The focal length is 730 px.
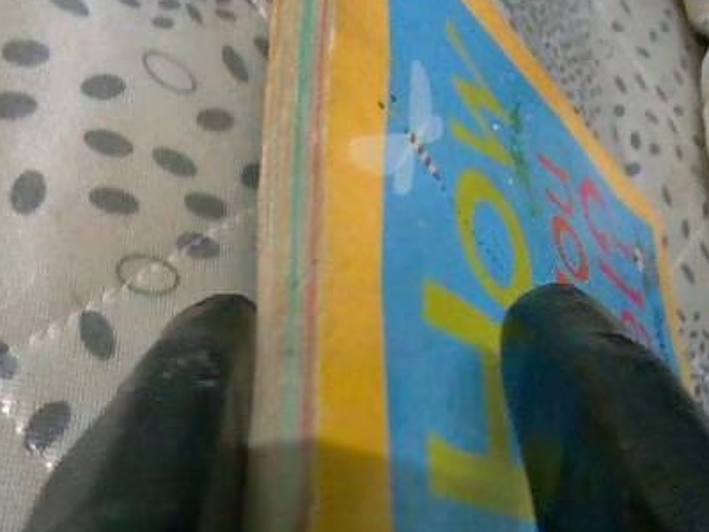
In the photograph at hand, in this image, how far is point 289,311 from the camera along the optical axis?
102mm

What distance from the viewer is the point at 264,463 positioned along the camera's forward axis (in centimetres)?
8.6

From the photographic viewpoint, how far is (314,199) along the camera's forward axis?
0.375 feet

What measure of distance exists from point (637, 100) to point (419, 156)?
0.186 metres

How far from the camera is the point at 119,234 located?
0.395 feet

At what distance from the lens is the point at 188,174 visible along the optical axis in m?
0.131

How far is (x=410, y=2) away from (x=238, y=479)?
111mm

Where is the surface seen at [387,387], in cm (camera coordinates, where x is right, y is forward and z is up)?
(0.4, 9.9, -1.7)

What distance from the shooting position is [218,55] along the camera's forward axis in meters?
0.144

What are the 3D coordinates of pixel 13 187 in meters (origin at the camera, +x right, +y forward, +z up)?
(-0.055, 0.114, 0.013)

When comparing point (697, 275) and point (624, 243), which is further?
point (697, 275)

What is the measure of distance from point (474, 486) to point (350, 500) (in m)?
0.026

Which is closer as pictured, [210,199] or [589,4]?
[210,199]

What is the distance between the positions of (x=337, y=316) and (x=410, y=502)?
26 mm

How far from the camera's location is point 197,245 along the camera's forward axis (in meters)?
0.125

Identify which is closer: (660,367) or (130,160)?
(660,367)

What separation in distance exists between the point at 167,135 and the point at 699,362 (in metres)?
0.221

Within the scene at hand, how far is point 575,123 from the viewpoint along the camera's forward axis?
23.0 centimetres

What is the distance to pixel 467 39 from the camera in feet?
0.577

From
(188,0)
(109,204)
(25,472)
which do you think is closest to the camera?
(25,472)

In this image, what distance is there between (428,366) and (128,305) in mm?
49

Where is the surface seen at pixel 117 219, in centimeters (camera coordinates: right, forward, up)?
(-4.0, 12.2, 0.8)

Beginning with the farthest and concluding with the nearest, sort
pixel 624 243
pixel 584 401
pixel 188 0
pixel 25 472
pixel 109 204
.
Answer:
pixel 624 243 → pixel 188 0 → pixel 109 204 → pixel 25 472 → pixel 584 401
